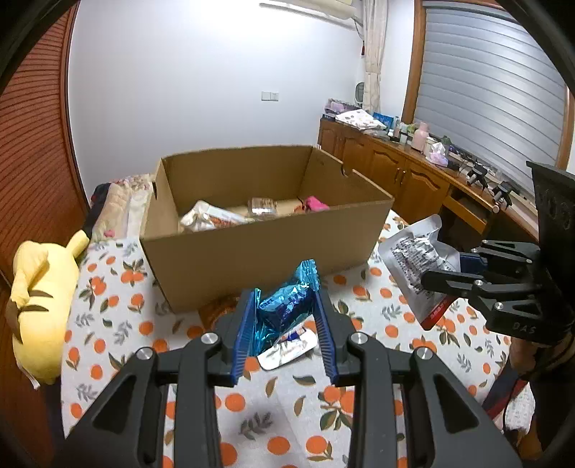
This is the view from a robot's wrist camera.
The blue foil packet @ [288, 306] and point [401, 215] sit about 1618 mm from each other.
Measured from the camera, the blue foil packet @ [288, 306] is 115 mm away.
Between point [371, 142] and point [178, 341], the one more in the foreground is point [178, 341].
